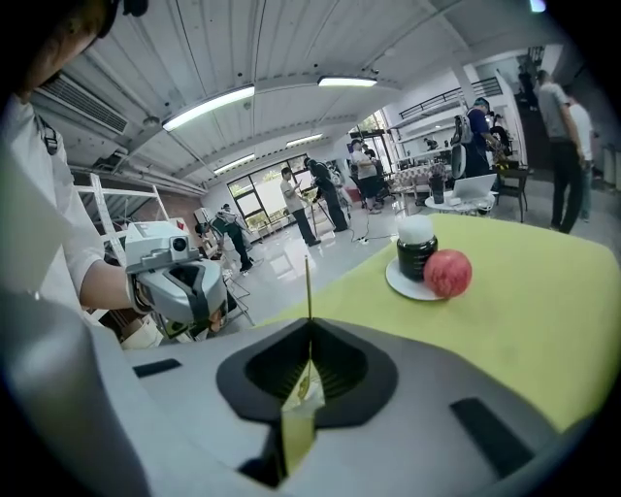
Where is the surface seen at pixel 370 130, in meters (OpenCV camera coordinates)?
(1.864, -3.589, 3.671)

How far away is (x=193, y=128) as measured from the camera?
172.1cm

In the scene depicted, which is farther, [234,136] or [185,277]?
[234,136]

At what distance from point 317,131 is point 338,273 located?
4.245 meters

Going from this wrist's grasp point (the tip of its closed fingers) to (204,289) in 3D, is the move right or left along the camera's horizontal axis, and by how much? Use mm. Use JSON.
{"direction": "left", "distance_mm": 81}

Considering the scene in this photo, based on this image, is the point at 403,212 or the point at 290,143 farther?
the point at 290,143

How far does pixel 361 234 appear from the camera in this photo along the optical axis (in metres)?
2.491

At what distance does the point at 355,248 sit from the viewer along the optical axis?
215.8 centimetres

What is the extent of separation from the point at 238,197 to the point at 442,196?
488.3 centimetres

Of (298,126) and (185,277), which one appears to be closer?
(185,277)

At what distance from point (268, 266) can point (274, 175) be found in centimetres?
308.6

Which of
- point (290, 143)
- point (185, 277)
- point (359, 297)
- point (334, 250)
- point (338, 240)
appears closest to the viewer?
point (185, 277)

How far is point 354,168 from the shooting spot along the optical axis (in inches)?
113.33

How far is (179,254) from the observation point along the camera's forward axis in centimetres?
15.8

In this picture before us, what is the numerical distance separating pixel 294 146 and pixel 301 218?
307.2 cm

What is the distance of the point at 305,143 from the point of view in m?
4.185

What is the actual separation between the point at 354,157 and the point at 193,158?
367.2cm

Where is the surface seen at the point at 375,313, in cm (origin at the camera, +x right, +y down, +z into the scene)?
(10.8, 11.2, 21.9)

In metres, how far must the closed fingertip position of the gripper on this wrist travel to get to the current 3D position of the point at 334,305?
0.186

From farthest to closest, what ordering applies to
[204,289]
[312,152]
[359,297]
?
1. [312,152]
2. [359,297]
3. [204,289]

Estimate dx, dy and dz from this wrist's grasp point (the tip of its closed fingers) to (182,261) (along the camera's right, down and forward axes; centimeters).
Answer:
(-16.2, -3.2, 5.1)

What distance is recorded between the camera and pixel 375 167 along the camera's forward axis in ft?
9.059

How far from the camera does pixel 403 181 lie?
8.287ft

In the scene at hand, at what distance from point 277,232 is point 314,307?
450.5cm

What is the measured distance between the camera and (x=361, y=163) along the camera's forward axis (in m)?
2.704

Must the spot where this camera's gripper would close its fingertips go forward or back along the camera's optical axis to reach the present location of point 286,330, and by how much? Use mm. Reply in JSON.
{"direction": "back", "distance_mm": 20}

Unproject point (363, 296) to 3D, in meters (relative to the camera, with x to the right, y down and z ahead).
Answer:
(0.102, 0.097, 0.263)
